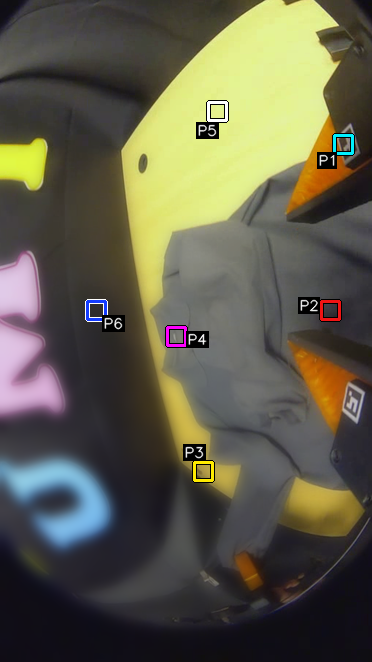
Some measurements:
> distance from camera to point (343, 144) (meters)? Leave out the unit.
0.046
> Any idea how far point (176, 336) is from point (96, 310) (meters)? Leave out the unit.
0.224
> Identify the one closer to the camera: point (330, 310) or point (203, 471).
point (330, 310)
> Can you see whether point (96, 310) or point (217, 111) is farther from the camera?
point (96, 310)
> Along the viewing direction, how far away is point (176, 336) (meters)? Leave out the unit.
0.536
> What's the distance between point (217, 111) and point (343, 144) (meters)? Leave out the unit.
0.362
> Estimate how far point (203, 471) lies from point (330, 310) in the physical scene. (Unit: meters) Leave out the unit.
0.644
